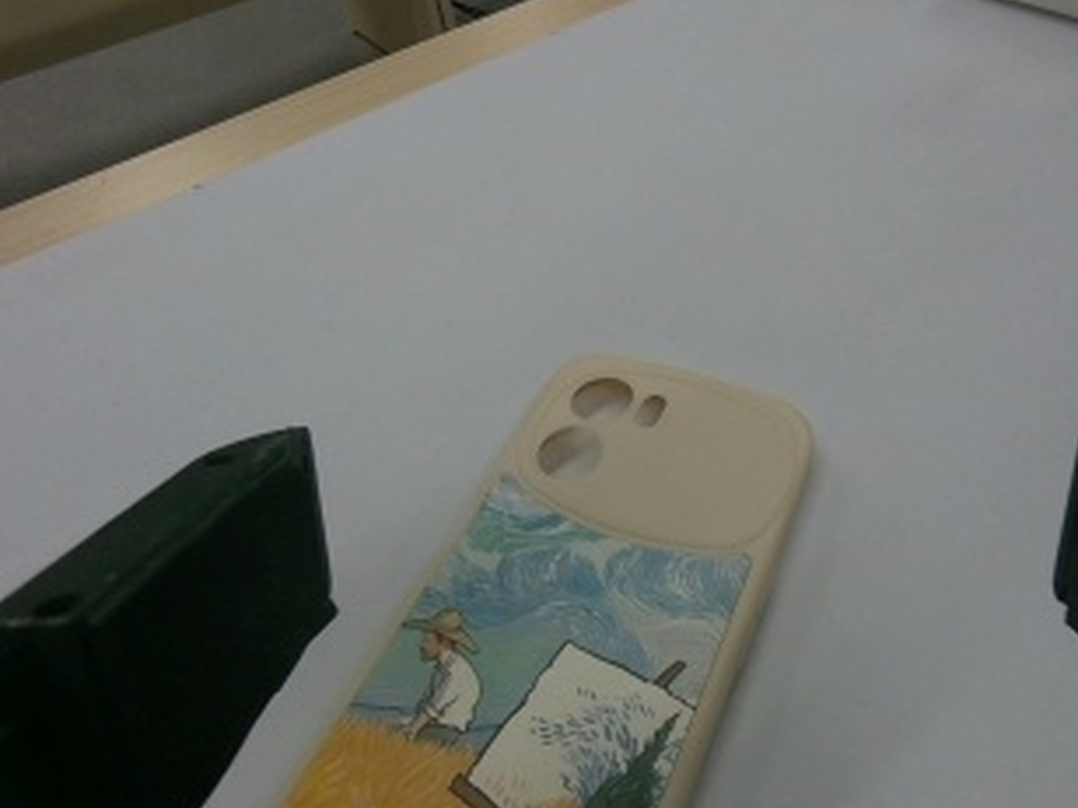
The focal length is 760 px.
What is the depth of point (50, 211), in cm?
37.5
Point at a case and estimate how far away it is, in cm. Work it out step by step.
Location: (624, 571)
Edges: (441, 553), (717, 726)
Span in pixels = √((717 - 441)² + (726 - 553)²) = 326 px
Real span ≈ 8.3 cm
Distance = focal length × real span / span in pixels = 760 × 8.3 / 326 = 19.3 cm
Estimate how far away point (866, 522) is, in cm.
20.4
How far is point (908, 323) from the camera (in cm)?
25.3
